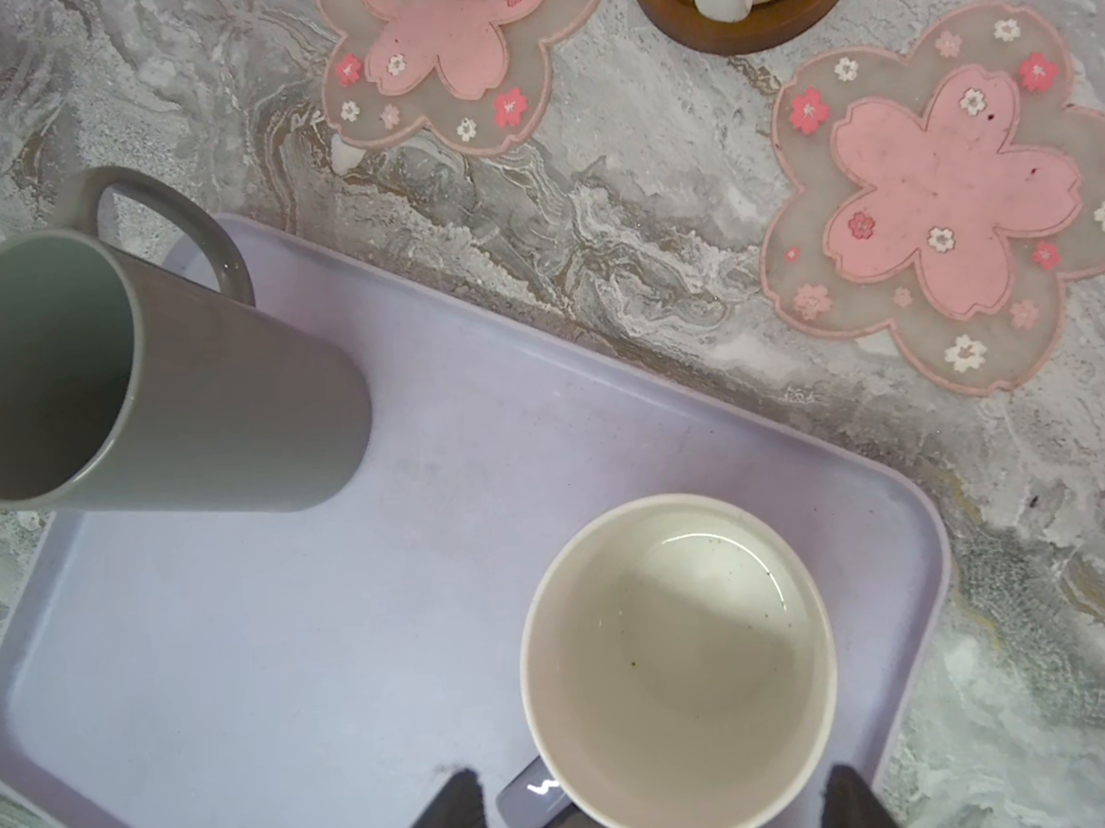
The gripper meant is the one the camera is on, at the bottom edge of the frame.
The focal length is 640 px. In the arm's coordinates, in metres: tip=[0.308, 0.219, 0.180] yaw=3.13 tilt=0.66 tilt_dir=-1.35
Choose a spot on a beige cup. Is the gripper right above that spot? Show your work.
Beige cup: at (677, 634)
Spot straight below the gripper: (714, 654)
Error right in the picture ≈ -0.015 m
Error up in the picture ≈ 0.007 m
Picture right, in the arm's axes = (cos(yaw), sin(yaw)) = (cos(3.13), sin(3.13)) = (-1.000, 0.012)
Picture up, in the arm's axes = (-sin(yaw), cos(yaw)) = (-0.012, -1.000)
Move = error right × picture right + error up × picture up = -0.015 × (-1.000, 0.012) + 0.007 × (-0.012, -1.000) = (0.015, -0.007) m
Target = tip + move = (0.308, 0.219) + (0.015, -0.007) = (0.323, 0.212) m
Distance to move = √(0.015² + (-0.007)²) = 0.017 m
Lined up (within 0.02 m)? 0.017 < 0.02, so yes
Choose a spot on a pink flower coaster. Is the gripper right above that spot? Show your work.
Pink flower coaster: at (974, 193)
Spot straight below the gripper: (714, 654)
Error right in the picture ≈ 0.108 m
Error up in the picture ≈ 0.171 m
Picture right, in the arm's axes = (cos(yaw), sin(yaw)) = (cos(3.13), sin(3.13)) = (-1.000, 0.012)
Picture up, in the arm's axes = (-sin(yaw), cos(yaw)) = (-0.012, -1.000)
Move = error right × picture right + error up × picture up = 0.108 × (-1.000, 0.012) + 0.171 × (-0.012, -1.000) = (-0.110, -0.170) m
Target = tip + move = (0.308, 0.219) + (-0.110, -0.170) = (0.198, 0.049) m
Distance to move = √((-0.110)² + (-0.170)²) = 0.202 m
Lined up (within 0.02 m)? 0.202 ≥ 0.02, so no
